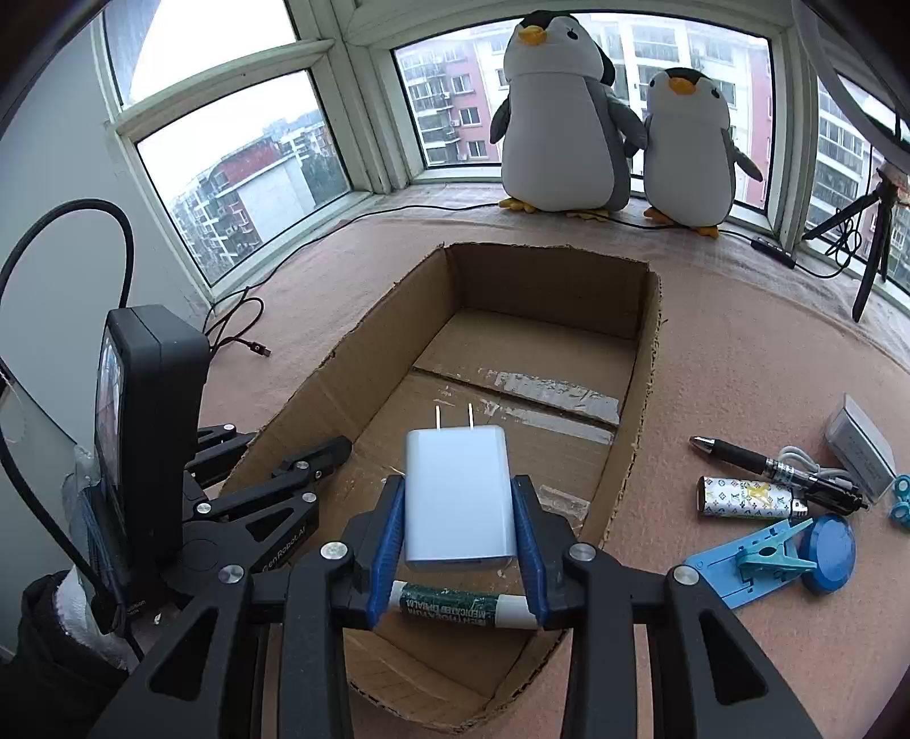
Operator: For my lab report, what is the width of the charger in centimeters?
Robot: Around 3.4 cm.
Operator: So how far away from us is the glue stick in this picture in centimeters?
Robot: Around 13.4 cm.
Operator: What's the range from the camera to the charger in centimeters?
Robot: Around 10.7 cm.
